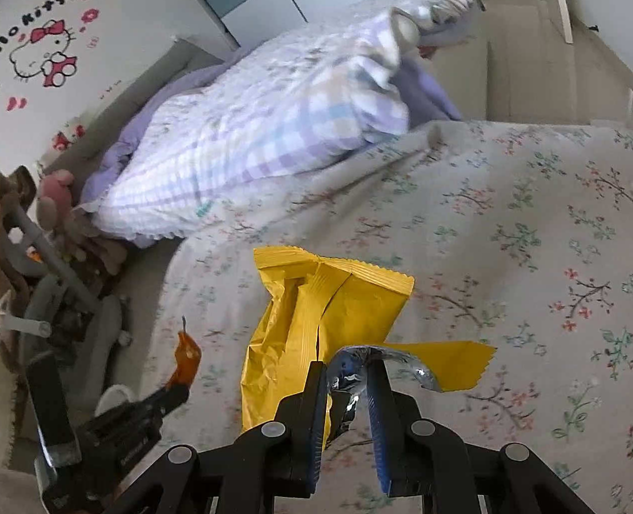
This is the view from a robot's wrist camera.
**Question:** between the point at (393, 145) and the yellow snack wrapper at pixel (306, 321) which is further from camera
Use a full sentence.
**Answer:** Between the point at (393, 145) and the yellow snack wrapper at pixel (306, 321), the one lying at greater depth is the point at (393, 145).

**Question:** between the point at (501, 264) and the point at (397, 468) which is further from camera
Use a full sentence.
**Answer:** Between the point at (501, 264) and the point at (397, 468), the one lying at greater depth is the point at (501, 264).

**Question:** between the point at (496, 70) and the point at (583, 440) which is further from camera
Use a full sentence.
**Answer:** Between the point at (496, 70) and the point at (583, 440), the one lying at greater depth is the point at (496, 70).

